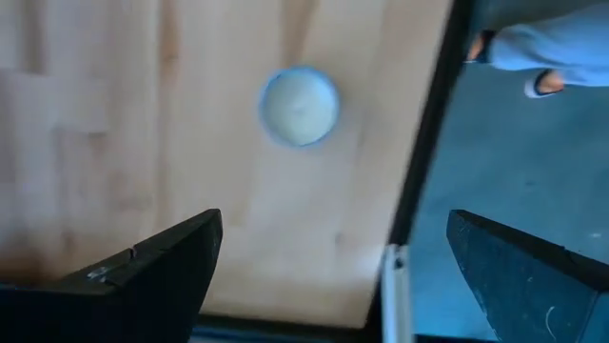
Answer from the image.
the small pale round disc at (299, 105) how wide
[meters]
0.060m
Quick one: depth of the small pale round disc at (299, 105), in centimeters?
23.7cm
